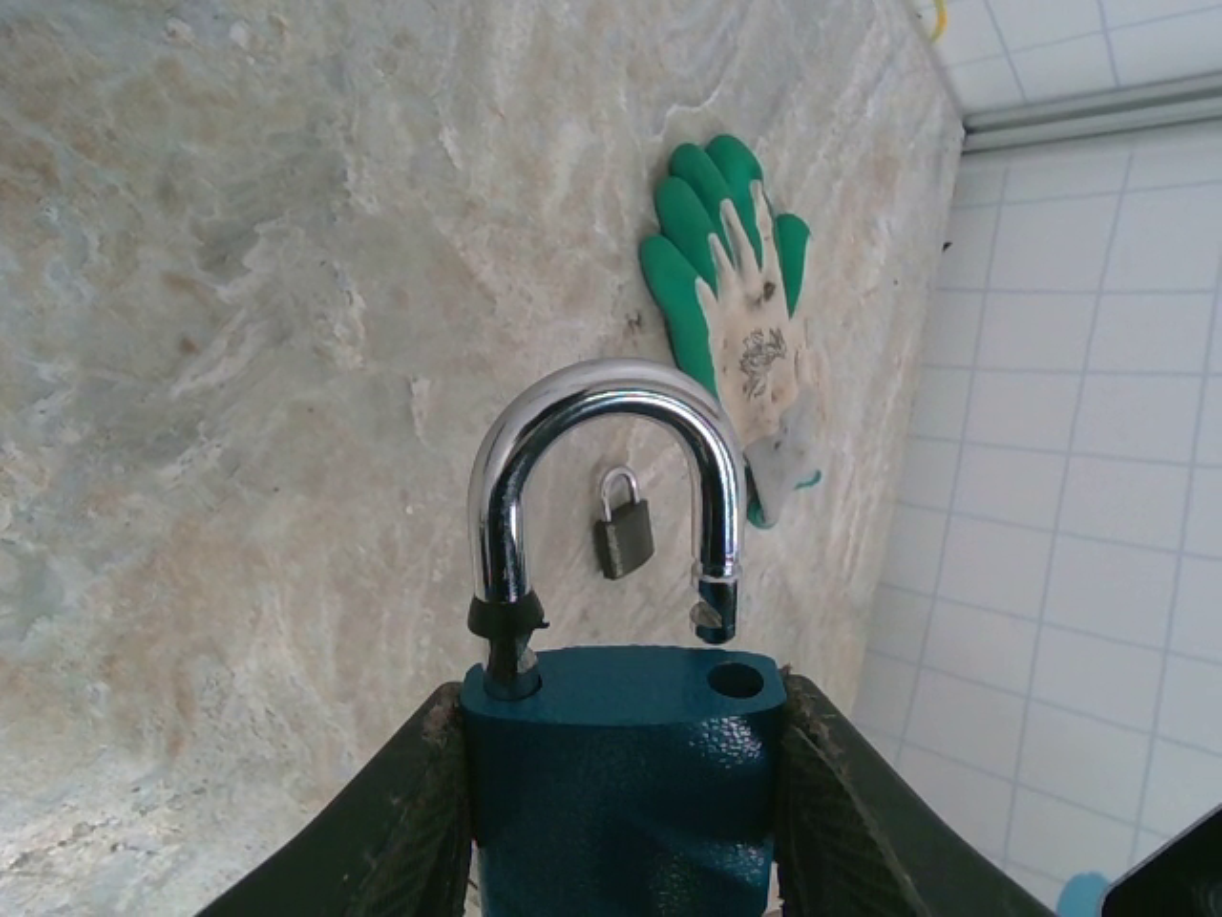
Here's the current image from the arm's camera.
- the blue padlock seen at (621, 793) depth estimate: 8.2 cm
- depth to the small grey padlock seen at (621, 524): 34.8 cm
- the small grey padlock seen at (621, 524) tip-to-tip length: 4.9 cm
